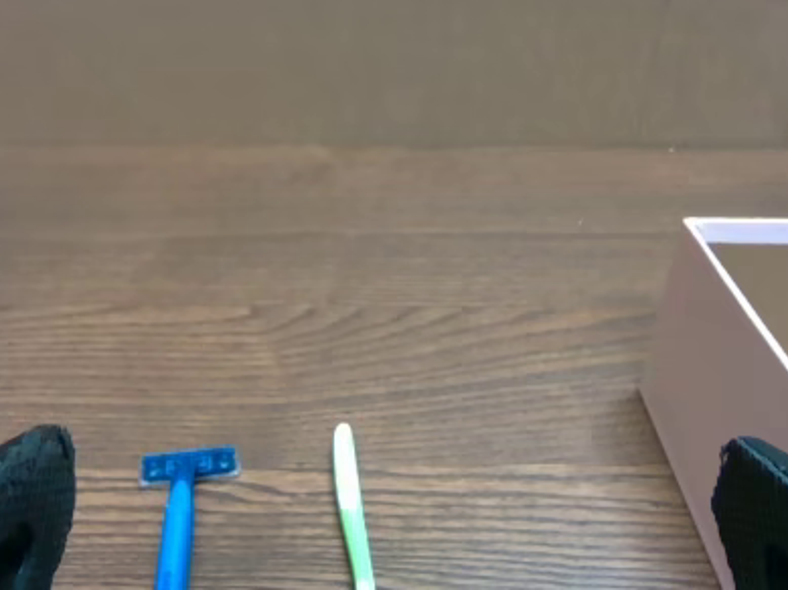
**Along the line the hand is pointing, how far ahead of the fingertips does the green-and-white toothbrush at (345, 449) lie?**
15.4 centimeters

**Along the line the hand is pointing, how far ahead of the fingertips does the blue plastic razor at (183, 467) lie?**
13.9 centimeters

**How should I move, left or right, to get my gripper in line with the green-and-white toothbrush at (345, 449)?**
Left

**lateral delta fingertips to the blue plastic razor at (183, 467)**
Left by 9.3 centimeters

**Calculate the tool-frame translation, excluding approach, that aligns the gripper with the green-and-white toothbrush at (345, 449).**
Left by 2.4 centimeters / down by 15.1 centimeters

